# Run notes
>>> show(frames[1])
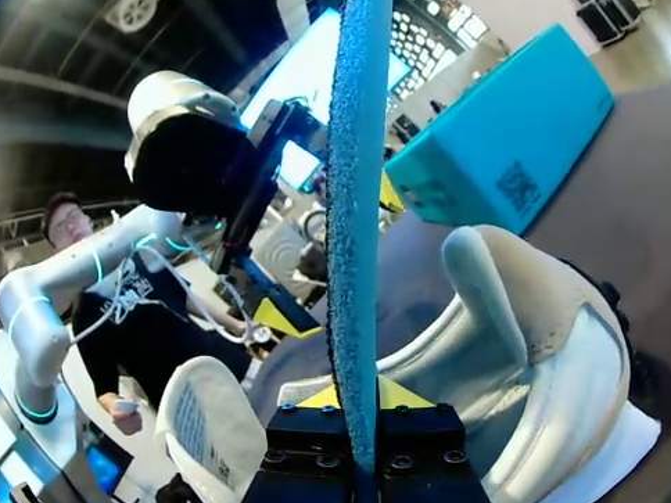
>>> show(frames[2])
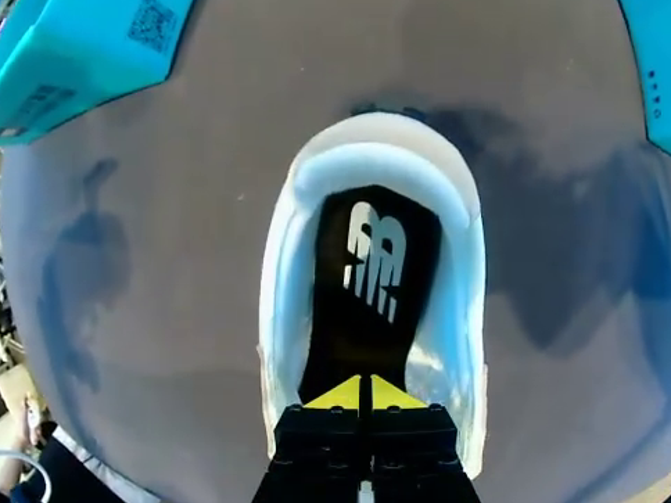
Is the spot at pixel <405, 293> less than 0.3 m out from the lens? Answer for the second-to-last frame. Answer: No.
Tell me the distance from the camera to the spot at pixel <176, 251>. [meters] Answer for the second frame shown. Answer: 0.206 m.
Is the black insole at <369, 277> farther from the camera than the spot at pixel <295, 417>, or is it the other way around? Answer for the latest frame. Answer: The black insole at <369, 277>.
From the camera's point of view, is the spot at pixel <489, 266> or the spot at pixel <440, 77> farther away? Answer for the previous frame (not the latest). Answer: The spot at pixel <440, 77>.
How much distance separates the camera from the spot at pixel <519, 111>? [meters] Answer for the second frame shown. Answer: 0.150 m.
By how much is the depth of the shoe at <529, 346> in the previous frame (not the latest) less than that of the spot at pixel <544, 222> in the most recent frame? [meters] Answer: 0.103 m.
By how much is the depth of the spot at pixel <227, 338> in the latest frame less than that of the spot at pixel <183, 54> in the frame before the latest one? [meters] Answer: 3.956 m.
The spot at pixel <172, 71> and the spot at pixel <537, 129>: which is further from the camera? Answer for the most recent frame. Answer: The spot at pixel <172, 71>.
